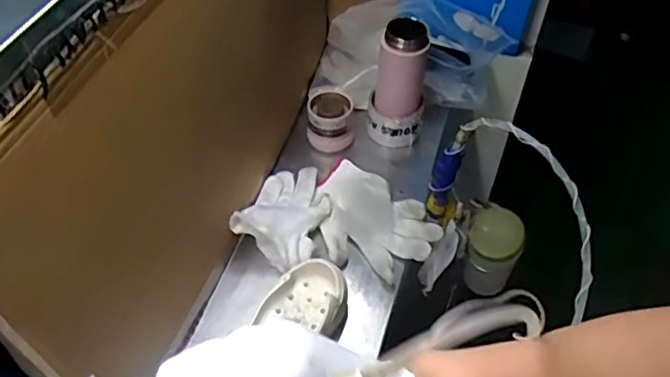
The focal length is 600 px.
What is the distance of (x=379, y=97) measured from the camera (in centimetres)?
88.8

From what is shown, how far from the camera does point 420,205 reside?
2.540 ft

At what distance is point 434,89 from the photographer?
93.1cm

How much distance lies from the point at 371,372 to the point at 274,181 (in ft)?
2.022

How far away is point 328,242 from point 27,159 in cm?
43.2

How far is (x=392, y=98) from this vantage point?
88.6 centimetres

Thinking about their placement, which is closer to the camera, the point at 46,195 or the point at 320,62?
the point at 46,195

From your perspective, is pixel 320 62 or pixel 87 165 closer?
pixel 87 165

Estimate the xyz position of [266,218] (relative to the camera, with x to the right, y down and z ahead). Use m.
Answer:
(-0.084, 0.037, 0.735)

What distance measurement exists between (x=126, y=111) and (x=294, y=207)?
0.274m

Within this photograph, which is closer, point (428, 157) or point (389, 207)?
point (389, 207)

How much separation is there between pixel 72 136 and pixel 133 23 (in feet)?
1.440

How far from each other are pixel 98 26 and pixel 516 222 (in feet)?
2.009

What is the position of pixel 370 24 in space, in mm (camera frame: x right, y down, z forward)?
(49, -228, 836)

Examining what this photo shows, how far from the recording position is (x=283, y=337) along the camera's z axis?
252 millimetres

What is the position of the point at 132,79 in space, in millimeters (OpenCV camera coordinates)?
(-270, -145, 799)

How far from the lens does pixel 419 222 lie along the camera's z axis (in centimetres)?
77.8

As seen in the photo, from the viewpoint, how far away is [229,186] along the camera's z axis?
3.042ft

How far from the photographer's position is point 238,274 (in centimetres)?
76.0

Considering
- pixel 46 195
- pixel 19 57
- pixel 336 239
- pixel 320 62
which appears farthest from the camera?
pixel 320 62

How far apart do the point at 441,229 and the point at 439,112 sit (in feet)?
0.834

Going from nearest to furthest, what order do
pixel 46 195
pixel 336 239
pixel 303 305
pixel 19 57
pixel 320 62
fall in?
pixel 19 57 → pixel 303 305 → pixel 336 239 → pixel 46 195 → pixel 320 62

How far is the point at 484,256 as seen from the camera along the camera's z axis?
82.8 cm
